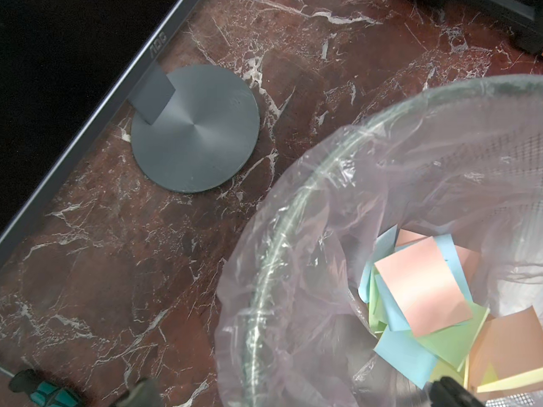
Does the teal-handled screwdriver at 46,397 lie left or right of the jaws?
left

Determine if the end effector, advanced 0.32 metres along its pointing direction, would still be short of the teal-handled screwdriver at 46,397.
No.

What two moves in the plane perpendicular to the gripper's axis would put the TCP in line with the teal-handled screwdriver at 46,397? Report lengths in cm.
30.5 to the left and 24.4 down

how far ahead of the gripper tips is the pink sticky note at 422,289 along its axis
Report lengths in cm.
14.6

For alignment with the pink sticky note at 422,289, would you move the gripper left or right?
right

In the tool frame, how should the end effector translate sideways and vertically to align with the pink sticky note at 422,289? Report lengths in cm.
11.9 to the right and 7.7 down

